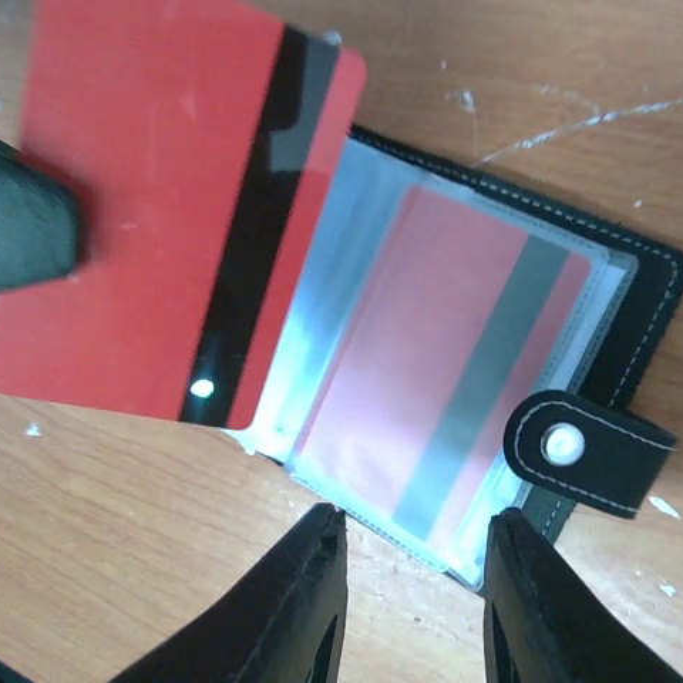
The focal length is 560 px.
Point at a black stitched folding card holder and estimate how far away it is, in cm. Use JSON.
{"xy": [473, 312], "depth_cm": 14.4}
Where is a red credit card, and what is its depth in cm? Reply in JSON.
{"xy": [191, 117], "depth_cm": 10.0}
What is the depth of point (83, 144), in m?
0.097
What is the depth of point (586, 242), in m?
0.138
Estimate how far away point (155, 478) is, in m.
0.195
